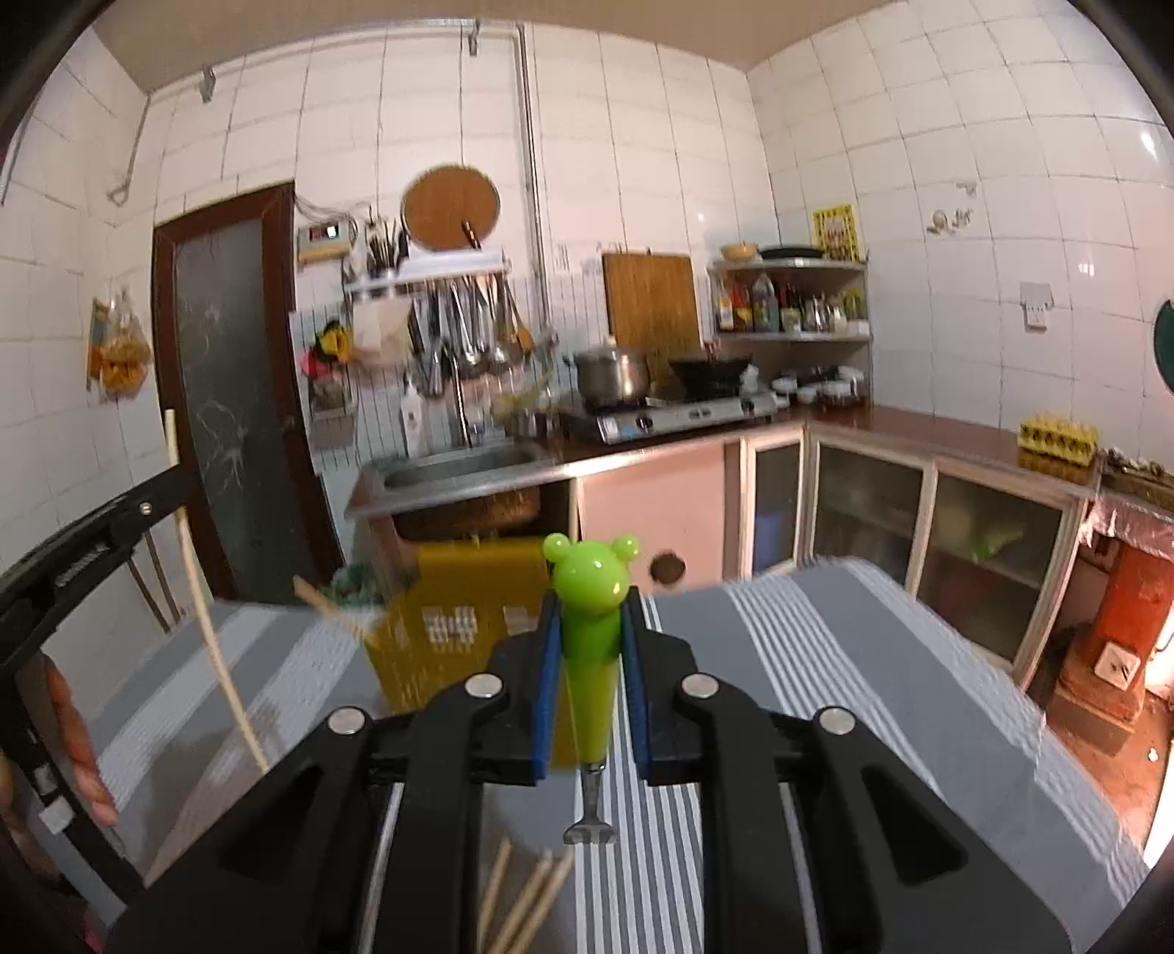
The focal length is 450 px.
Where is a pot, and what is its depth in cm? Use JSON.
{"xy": [613, 376], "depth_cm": 140.0}
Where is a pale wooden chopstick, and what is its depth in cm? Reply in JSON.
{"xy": [507, 846], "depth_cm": 23.3}
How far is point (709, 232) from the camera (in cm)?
185.4
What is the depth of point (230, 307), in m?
1.18
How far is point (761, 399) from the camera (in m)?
1.52
